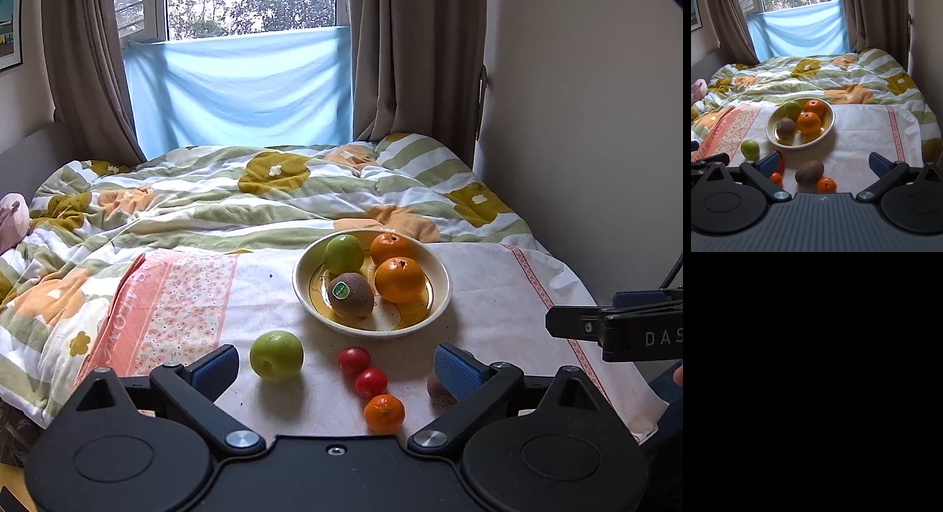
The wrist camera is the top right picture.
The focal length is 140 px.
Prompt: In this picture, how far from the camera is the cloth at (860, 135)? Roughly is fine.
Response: Somewhere near 0.37m.

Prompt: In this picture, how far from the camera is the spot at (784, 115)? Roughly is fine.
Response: Somewhere near 0.46m.

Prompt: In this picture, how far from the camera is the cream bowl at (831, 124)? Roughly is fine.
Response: Somewhere near 0.37m.

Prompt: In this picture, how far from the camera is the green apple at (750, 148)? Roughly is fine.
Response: Somewhere near 0.34m.

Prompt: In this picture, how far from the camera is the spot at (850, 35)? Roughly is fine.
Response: Somewhere near 1.14m.

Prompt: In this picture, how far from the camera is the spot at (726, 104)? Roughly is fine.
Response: Somewhere near 1.01m.

